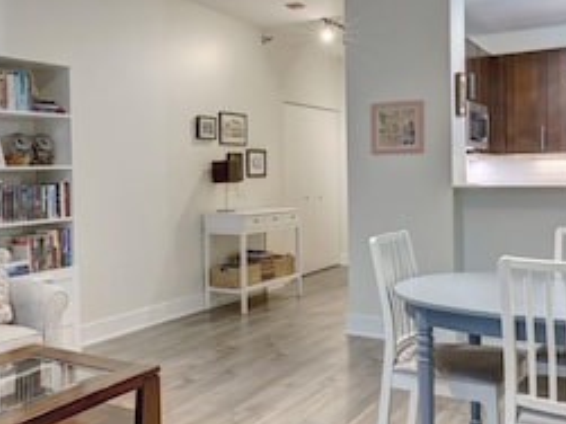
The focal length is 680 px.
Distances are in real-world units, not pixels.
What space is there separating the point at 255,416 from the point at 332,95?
530 cm

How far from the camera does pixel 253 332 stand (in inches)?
197

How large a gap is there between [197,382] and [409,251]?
147 centimetres

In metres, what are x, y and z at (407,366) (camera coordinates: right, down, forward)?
(0.47, 0.60, 2.78)

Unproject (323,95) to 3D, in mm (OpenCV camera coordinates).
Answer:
(447, -1368, 7855)

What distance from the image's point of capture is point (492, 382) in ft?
8.32

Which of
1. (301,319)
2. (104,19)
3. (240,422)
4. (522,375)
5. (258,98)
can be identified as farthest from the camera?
(258,98)

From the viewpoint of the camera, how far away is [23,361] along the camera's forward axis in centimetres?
266

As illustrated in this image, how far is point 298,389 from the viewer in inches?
149

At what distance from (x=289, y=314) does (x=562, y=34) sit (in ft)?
12.6

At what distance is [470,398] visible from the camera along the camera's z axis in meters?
2.54

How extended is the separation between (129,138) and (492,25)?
12.7 ft

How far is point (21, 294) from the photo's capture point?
3.28 m

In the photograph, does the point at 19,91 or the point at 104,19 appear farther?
the point at 104,19

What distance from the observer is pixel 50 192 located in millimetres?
3953

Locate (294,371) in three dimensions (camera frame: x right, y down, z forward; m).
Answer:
(0.05, 0.92, 4.11)

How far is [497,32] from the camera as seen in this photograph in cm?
700

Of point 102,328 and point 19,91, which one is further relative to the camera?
point 102,328

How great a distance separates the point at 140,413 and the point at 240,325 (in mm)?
2770

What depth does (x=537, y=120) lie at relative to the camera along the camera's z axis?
21.5 feet

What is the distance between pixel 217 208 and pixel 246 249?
0.44 metres

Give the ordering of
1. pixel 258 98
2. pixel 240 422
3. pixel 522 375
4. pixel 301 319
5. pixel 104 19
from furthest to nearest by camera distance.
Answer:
pixel 258 98 → pixel 301 319 → pixel 104 19 → pixel 240 422 → pixel 522 375

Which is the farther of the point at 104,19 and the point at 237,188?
the point at 237,188
